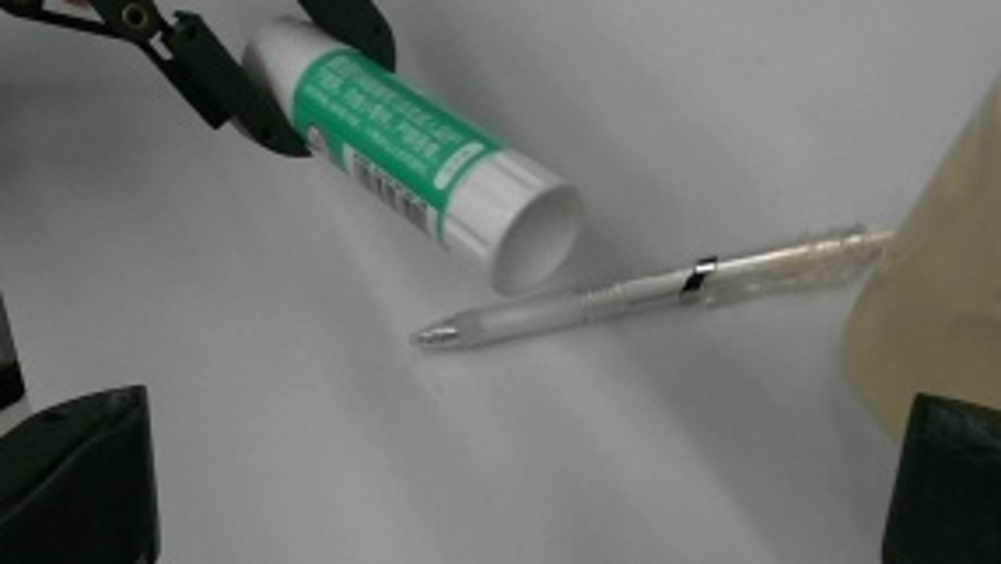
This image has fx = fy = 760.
Query: If the aim is to nudge the glue stick near (463, 187) so it ends up further from the white pen near (820, 260), should the gripper contact the glue stick near (463, 187) on its left or right side from the camera's perspective?
Result: right
Query: Would the white pen near (820, 260) sit on the left once the photo is rotated through 180 degrees?
Result: yes
